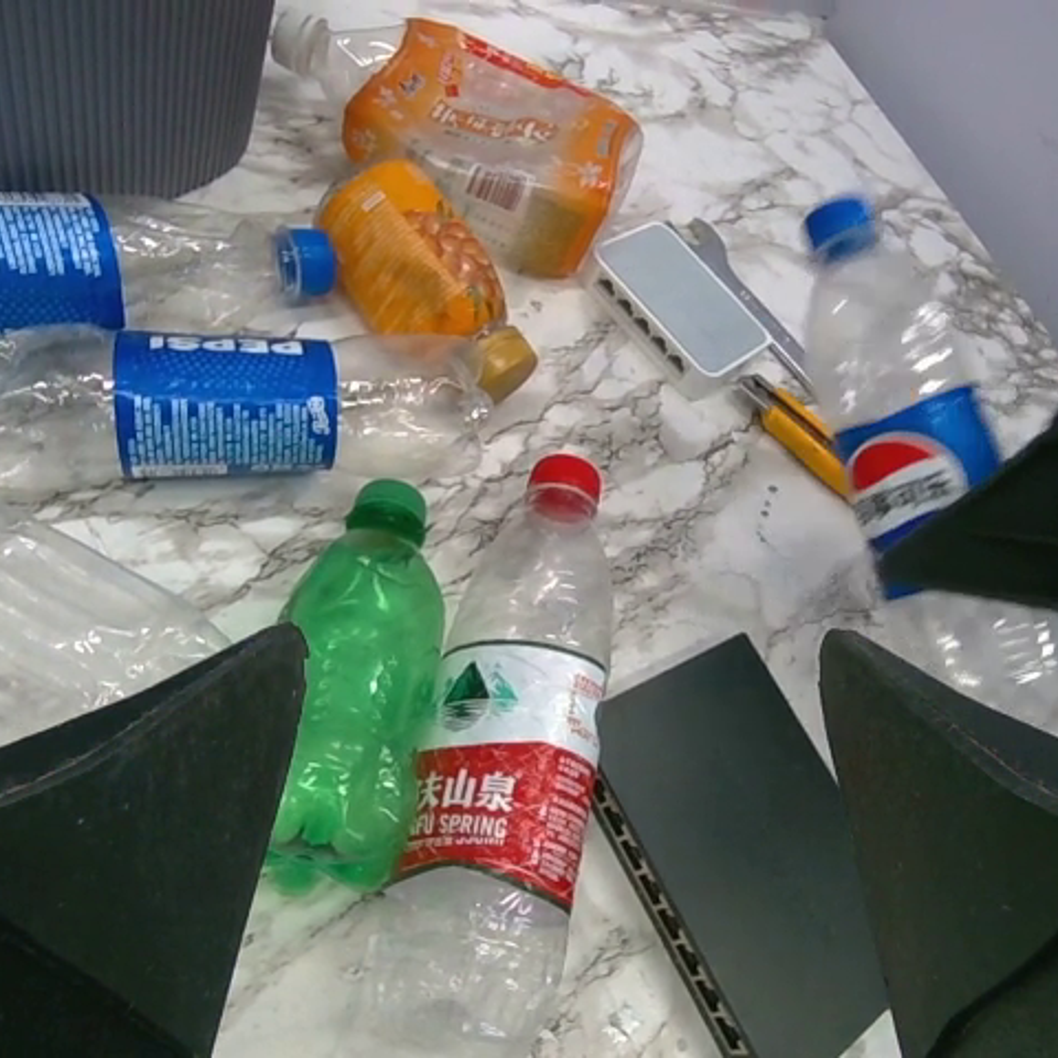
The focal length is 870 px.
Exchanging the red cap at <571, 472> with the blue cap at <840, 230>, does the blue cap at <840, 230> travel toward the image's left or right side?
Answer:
Left
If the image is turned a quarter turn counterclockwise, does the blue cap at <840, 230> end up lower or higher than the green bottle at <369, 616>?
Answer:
Higher
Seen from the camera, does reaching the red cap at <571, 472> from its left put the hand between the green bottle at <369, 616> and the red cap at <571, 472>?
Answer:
Yes
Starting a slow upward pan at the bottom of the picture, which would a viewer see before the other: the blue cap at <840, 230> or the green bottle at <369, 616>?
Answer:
The green bottle
